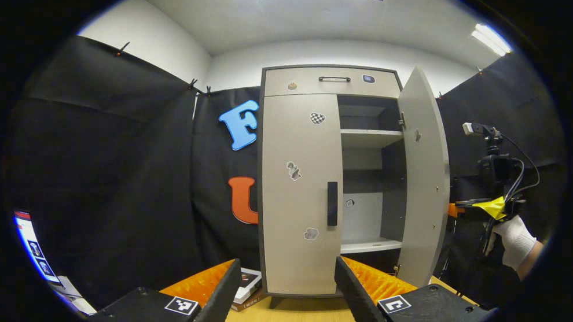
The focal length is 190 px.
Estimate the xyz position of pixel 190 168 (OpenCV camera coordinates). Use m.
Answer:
(-0.593, 0.039, 1.040)

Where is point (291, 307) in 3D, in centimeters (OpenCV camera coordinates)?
(1.6, 70.3, 55.5)

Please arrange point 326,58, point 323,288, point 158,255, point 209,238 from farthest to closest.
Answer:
point 326,58, point 209,238, point 158,255, point 323,288

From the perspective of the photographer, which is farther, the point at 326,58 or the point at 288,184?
the point at 326,58

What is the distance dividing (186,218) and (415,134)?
1146 mm

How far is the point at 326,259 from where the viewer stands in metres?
0.514

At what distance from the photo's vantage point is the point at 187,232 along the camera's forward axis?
0.879m

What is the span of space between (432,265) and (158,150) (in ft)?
4.000

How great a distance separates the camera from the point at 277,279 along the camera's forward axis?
0.521 metres

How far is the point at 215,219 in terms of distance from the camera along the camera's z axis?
3.237 feet

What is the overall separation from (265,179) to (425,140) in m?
0.489

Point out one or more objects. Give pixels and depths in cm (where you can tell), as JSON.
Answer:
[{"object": "black handle", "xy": [332, 203], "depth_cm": 51.9}, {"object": "beige shoe cabinet", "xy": [328, 80], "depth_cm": 59.4}, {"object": "lit screen", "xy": [35, 248]}, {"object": "tripod", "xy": [493, 161]}]

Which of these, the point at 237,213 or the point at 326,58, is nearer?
the point at 237,213

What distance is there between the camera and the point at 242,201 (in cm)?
98.8

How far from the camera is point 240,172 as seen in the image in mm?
1029

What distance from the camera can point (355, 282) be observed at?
92 mm

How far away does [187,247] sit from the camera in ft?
2.769

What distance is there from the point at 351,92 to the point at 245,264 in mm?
1155
